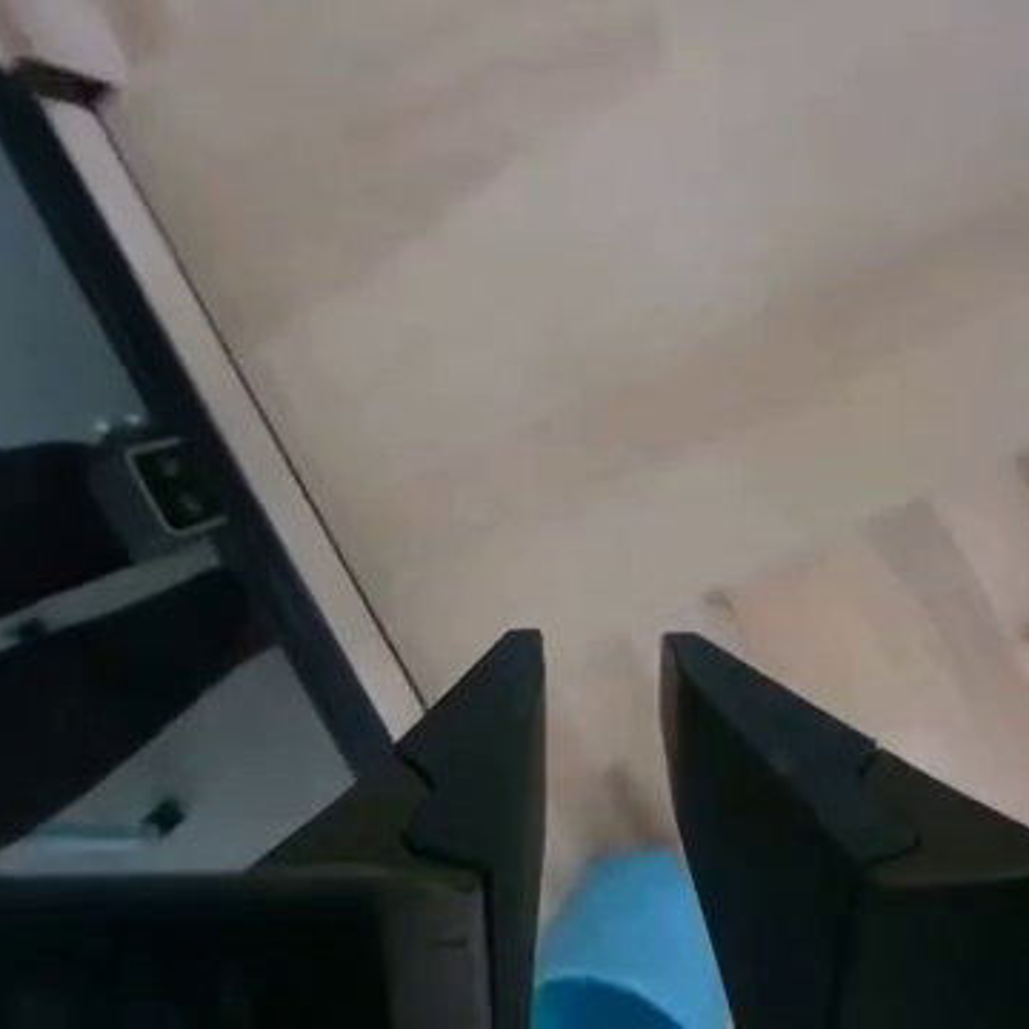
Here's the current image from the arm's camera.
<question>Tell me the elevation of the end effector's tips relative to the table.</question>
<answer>Approx. 0.13 m</answer>
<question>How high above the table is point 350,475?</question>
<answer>Approx. 0.00 m</answer>
